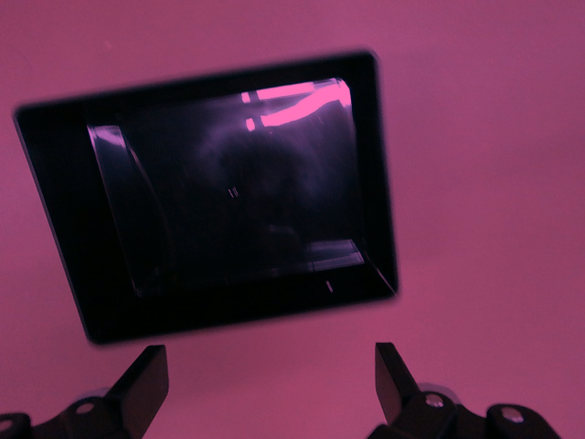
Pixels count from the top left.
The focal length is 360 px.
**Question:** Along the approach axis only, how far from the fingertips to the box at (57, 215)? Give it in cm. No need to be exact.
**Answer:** 19 centimeters

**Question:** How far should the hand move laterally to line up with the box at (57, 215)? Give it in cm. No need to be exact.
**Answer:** 22 centimeters to the left

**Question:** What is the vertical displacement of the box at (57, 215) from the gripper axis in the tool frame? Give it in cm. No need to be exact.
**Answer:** 4 centimeters up

